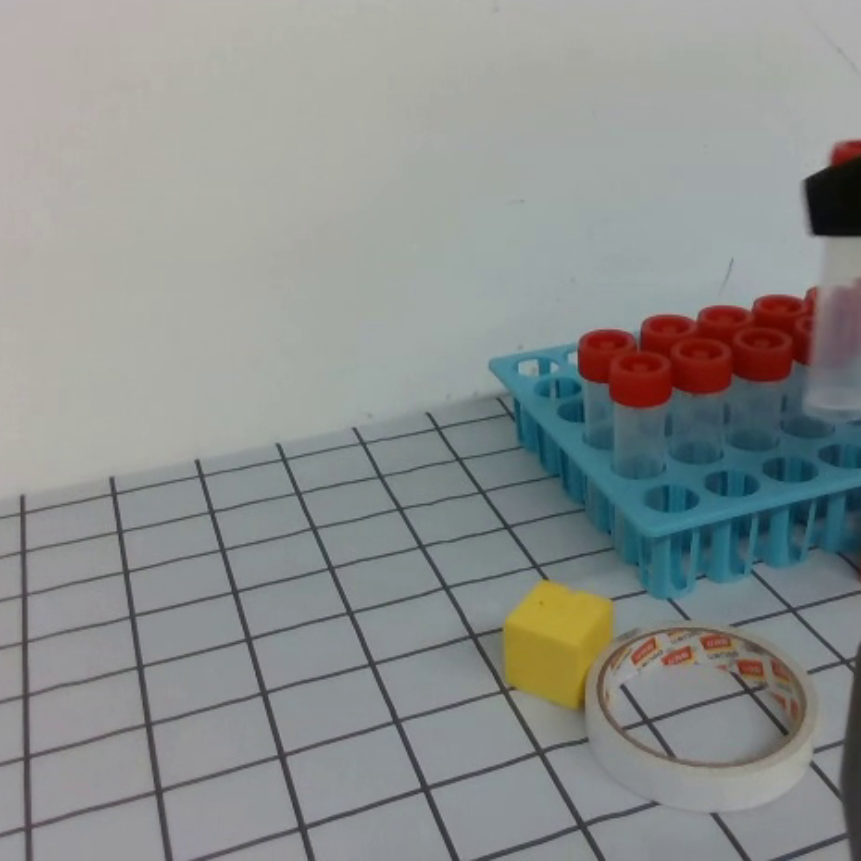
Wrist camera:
As the camera sees it, how much left or right, up or down, and forward or back does the cap at (x=602, y=347) need to travel to get to the yellow cube at (x=556, y=630)? No need to be exact. Answer: Left 3 centimeters, then down 12 centimeters, then back 9 centimeters.
Is the 2 centimeters finger gap too small to fit the yellow cube at (x=556, y=630)? Answer: Yes.
